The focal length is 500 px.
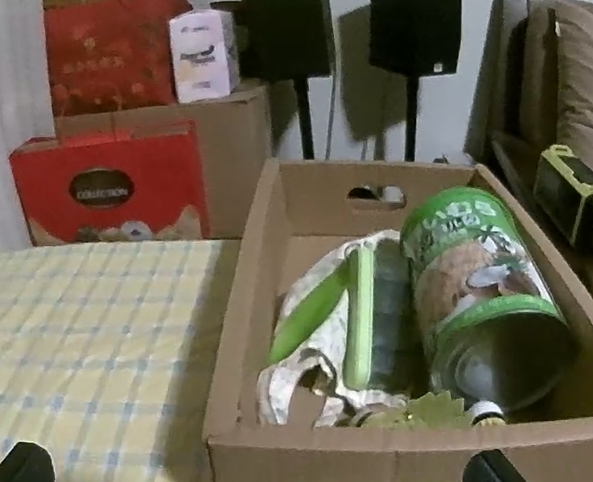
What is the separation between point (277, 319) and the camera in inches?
15.28

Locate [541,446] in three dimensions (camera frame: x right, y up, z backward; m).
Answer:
(0.113, -0.089, -0.191)

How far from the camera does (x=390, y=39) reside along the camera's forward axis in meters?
0.95

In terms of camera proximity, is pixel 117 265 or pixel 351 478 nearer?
pixel 351 478

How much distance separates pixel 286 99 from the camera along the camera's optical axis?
1.16m

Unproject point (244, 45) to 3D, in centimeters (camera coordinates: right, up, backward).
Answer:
(-10.0, 40.0, -95.3)

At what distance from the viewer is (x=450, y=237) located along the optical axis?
0.33m

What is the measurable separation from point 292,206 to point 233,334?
283mm

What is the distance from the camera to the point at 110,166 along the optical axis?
0.76 meters

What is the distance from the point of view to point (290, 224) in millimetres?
539

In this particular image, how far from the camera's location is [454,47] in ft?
3.09

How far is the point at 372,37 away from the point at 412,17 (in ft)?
0.38

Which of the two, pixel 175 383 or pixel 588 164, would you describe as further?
pixel 588 164

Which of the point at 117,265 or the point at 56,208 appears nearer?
the point at 117,265

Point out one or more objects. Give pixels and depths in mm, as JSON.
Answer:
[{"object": "table", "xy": [47, 334], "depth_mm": 404}, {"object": "box", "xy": [401, 463], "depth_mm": 195}, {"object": "green can", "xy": [481, 278], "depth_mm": 290}]

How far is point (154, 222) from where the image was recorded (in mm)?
805

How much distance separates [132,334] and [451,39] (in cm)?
86.1

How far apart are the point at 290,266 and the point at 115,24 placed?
557mm
